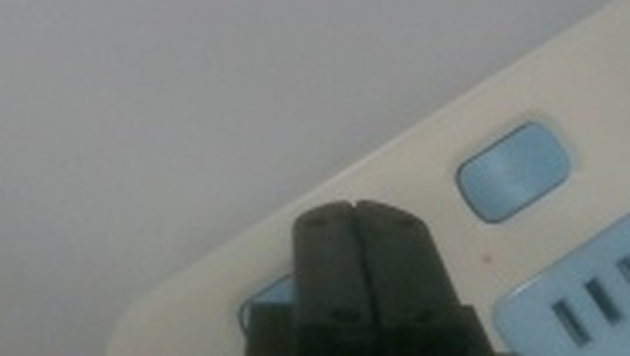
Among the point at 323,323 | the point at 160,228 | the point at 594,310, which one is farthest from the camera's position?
the point at 160,228

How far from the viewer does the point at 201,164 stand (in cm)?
15.3

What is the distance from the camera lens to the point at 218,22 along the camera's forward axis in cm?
15.9

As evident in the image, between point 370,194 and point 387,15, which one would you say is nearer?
point 370,194

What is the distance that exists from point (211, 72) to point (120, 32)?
22 mm

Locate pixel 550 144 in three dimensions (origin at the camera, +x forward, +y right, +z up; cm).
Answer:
(12.5, 3.9, 0.6)

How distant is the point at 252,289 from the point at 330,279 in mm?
35

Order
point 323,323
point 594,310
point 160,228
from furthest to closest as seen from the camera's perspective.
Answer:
point 160,228 → point 594,310 → point 323,323

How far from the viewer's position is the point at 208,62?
0.517ft

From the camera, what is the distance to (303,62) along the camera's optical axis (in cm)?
15.8

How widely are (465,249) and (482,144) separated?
0.059ft

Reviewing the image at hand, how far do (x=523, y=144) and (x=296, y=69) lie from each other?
0.05m

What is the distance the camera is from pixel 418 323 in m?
0.08

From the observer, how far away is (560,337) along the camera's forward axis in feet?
0.39

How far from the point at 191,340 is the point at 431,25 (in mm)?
86

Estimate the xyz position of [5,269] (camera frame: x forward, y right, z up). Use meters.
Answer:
(0.147, -0.064, -0.019)

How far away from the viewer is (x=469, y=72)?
0.16 m

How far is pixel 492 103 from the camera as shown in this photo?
0.13 m

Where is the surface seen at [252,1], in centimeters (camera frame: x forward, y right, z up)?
(16.1, -1.4, 3.8)

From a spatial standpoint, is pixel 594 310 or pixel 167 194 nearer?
pixel 594 310

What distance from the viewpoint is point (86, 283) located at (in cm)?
14.7

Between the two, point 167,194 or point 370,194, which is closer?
point 370,194

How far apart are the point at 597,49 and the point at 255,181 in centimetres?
6.9
